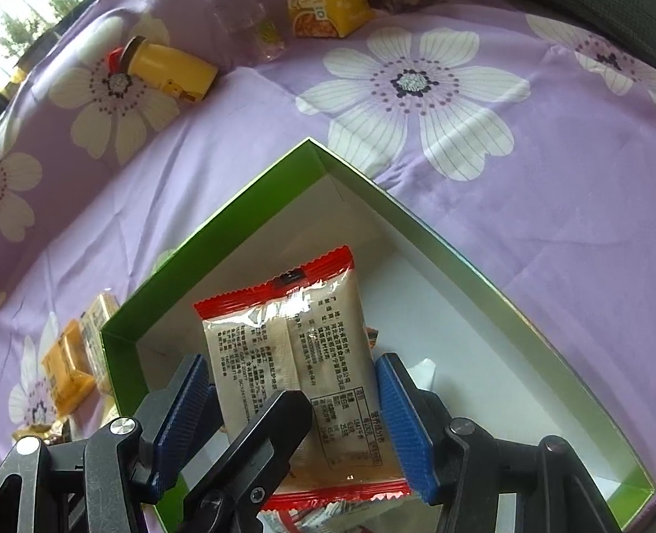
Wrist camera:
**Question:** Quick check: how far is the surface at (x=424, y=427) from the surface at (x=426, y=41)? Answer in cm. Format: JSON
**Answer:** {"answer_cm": 41.6}

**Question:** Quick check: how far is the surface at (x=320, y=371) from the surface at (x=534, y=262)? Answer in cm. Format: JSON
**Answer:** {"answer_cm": 17.4}

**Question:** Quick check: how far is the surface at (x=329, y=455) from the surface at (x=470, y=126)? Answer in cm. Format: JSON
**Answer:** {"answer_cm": 27.8}

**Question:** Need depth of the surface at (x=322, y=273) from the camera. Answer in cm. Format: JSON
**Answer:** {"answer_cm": 13.2}

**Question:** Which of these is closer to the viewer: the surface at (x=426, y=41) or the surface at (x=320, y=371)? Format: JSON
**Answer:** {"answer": "surface at (x=320, y=371)"}

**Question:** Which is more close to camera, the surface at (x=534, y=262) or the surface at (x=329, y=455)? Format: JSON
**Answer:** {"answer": "surface at (x=329, y=455)"}

